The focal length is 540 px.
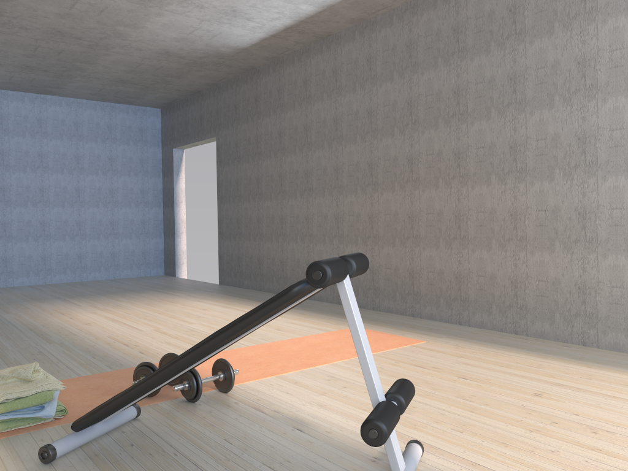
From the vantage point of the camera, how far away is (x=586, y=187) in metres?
3.60

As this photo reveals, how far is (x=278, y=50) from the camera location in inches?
238

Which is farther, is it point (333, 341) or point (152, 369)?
point (333, 341)

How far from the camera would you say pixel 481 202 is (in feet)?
13.9

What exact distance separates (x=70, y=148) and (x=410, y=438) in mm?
7540

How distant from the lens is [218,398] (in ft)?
8.76

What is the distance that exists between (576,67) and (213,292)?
4.66 meters

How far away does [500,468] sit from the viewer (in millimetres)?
1884

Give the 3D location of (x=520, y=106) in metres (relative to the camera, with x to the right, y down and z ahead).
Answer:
(1.50, -0.94, 3.95)

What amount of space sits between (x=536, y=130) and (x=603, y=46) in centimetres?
66

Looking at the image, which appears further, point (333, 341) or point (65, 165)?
point (65, 165)

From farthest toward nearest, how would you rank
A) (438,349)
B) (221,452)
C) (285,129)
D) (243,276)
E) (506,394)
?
(243,276) > (285,129) > (438,349) > (506,394) > (221,452)

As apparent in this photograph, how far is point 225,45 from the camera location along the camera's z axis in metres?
5.85

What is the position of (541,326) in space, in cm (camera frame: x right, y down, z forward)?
(162, 65, 387)

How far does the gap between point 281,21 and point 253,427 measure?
4.04 metres

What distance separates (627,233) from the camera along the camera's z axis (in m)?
3.40

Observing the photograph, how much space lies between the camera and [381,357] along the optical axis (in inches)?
135

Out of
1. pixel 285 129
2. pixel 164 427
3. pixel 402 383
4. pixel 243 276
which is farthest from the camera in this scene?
pixel 243 276

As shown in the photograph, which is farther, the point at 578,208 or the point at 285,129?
the point at 285,129

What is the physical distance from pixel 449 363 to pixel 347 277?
5.69 ft

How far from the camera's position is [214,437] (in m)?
2.19

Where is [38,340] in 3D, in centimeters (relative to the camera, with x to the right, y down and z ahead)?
(-206, 79, 408)

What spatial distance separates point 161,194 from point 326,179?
4.28m
